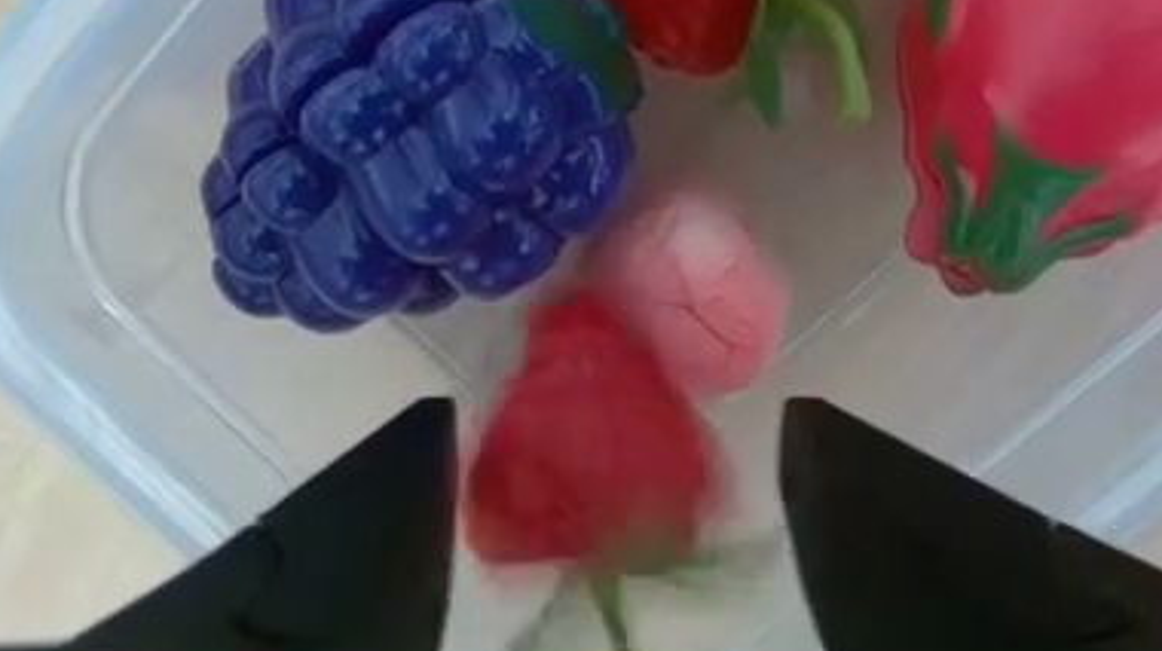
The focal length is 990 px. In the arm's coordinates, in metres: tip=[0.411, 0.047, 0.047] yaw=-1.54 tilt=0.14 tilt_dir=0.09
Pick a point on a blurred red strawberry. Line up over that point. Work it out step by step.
Blurred red strawberry: at (591, 447)
Spot straight below the gripper: (628, 450)
Gap right in the image ≈ -0.004 m
Gap up in the image ≈ 0.003 m
Image right, in the arm's axes = (cos(yaw), sin(yaw)) = (cos(-1.54), sin(-1.54)) = (0.031, -1.000)
Image up, in the arm's axes = (-sin(yaw), cos(yaw)) = (1.000, 0.031)
Move = gap right × image right + gap up × image up = -0.004 × (0.031, -1.000) + 0.003 × (1.000, 0.031) = (0.003, 0.004) m
Goal = tip + move = (0.411, 0.047) + (0.003, 0.004) = (0.414, 0.051) m
Distance to move = √(0.003² + 0.004²) = 0.005 m
Lined up to begin with (within 0.02 m)? 0.005 < 0.02, so yes
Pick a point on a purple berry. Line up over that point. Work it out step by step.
Purple berry: at (408, 108)
Spot straight below the gripper: (628, 450)
Gap right in the image ≈ -0.024 m
Gap up in the image ≈ 0.038 m
Image right, in the arm's axes = (cos(yaw), sin(yaw)) = (cos(-1.54), sin(-1.54)) = (0.031, -1.000)
Image up, in the arm's axes = (-sin(yaw), cos(yaw)) = (1.000, 0.031)
Move = gap right × image right + gap up × image up = -0.024 × (0.031, -1.000) + 0.038 × (1.000, 0.031) = (0.037, 0.025) m
Goal = tip + move = (0.411, 0.047) + (0.037, 0.025) = (0.448, 0.072) m
Distance to move = √(0.037² + 0.025²) = 0.045 m
Lined up to begin with (within 0.02 m)? 0.045 ≥ 0.02, so no
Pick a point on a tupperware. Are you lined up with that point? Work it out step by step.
Tupperware: at (74, 178)
Spot straight below the gripper: (628, 450)
Gap right in the image ≈ -0.084 m
Gap up in the image ≈ 0.026 m
Image right, in the arm's axes = (cos(yaw), sin(yaw)) = (cos(-1.54), sin(-1.54)) = (0.031, -1.000)
Image up, in the arm's axes = (-sin(yaw), cos(yaw)) = (1.000, 0.031)
Move = gap right × image right + gap up × image up = -0.084 × (0.031, -1.000) + 0.026 × (1.000, 0.031) = (0.023, 0.085) m
Goal = tip + move = (0.411, 0.047) + (0.023, 0.085) = (0.434, 0.132) m
Distance to move = √(0.023² + 0.085²) = 0.088 m
Lined up (within 0.02 m)? 0.088 ≥ 0.02, so no
